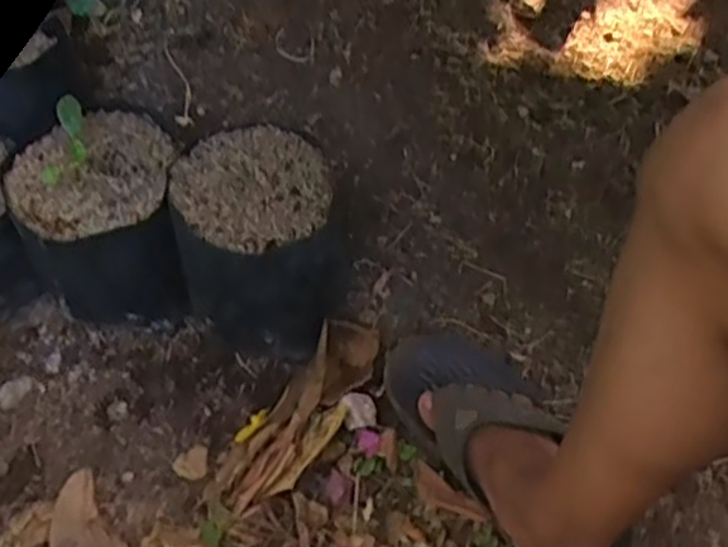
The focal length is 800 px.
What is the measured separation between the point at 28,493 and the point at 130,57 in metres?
0.568

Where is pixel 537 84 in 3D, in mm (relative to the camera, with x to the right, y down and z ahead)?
(210, -229, 966)

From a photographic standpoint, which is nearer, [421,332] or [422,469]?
[422,469]

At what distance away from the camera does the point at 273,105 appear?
96.2cm

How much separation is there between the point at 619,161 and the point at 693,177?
609 millimetres

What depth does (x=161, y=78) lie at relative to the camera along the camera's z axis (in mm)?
995

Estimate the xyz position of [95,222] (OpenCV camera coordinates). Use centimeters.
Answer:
(-22.5, -4.2, 67.1)

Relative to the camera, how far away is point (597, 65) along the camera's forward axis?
98.0 cm

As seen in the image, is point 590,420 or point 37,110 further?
point 37,110

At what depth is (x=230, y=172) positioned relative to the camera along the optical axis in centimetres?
67.9

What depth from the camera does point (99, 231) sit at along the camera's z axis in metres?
0.664

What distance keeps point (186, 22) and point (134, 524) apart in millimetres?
654

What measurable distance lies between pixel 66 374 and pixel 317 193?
311 mm

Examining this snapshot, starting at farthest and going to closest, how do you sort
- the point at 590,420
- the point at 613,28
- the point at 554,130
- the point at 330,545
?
1. the point at 613,28
2. the point at 554,130
3. the point at 330,545
4. the point at 590,420

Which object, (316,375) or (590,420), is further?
(316,375)

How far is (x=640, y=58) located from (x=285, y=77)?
43.7cm

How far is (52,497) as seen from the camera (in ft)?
2.291

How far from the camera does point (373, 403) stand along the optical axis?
0.719 metres

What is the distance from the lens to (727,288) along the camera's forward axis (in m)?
0.316

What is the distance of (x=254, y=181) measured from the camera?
67.6 centimetres

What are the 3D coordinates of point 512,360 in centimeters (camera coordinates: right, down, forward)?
(14.1, 8.3, 75.5)

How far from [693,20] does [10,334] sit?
859 mm

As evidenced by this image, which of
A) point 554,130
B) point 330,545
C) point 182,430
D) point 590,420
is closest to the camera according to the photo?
point 590,420
